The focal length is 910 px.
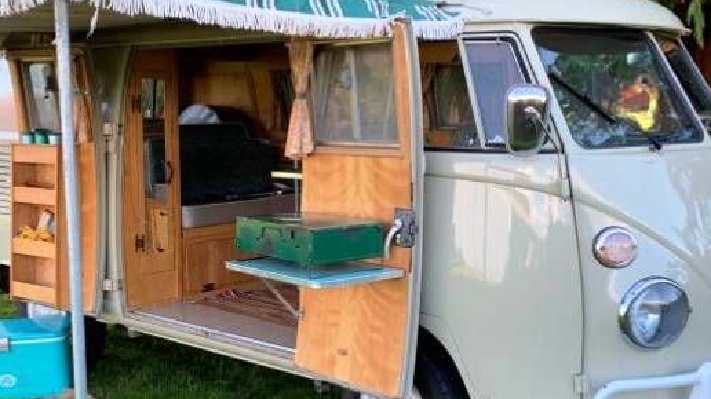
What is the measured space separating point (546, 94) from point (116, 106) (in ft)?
8.96

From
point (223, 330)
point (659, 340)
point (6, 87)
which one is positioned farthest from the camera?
point (6, 87)

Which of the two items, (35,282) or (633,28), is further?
(35,282)

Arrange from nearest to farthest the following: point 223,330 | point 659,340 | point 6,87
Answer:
point 659,340 < point 223,330 < point 6,87

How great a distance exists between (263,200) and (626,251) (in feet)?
11.2

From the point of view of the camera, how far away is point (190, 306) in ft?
18.5

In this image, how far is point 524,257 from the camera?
374cm

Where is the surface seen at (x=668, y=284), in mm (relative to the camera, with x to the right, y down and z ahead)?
(1270, 343, 3691)

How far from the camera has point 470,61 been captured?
3.99 m

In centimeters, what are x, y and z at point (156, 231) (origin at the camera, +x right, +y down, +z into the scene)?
(-125, 20, 567)

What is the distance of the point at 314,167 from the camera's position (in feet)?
14.0

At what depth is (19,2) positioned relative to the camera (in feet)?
10.6

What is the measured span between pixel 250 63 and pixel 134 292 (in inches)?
85.9

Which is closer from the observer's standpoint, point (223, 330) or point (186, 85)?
point (223, 330)

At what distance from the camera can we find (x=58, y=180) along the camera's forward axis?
527cm

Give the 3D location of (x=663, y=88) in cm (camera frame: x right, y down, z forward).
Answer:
(144, -52, 424)

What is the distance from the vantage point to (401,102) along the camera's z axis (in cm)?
382

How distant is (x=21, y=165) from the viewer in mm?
5533

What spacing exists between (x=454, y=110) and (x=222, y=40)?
1394 mm

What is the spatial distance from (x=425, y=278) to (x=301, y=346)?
72cm

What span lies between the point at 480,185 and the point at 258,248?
103 centimetres

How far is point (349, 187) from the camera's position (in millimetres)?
4121

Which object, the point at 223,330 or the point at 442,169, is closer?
the point at 442,169
